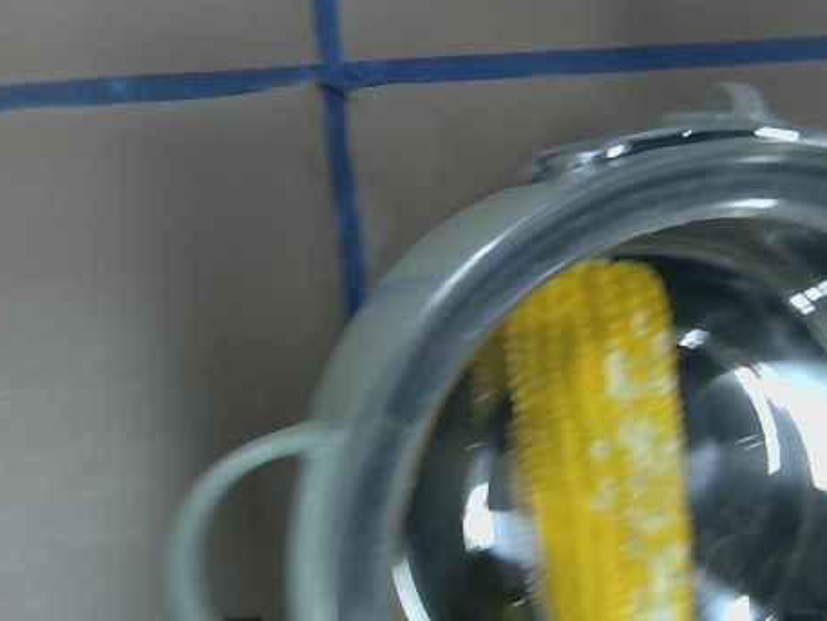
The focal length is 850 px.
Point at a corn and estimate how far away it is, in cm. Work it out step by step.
Position in the image: (587, 348)
Edge pixels: (534, 523), (684, 507)
Size in pixels = √((684 − 534)² + (523 − 507)²) = 151 px
Actual size ≈ 4.9 cm
Depth = focal length × actual size / size in pixels = 850 × 4.9 / 151 = 27.6 cm
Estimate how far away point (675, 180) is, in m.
0.218
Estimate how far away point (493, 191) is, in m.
0.338
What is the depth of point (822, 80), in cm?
35.2
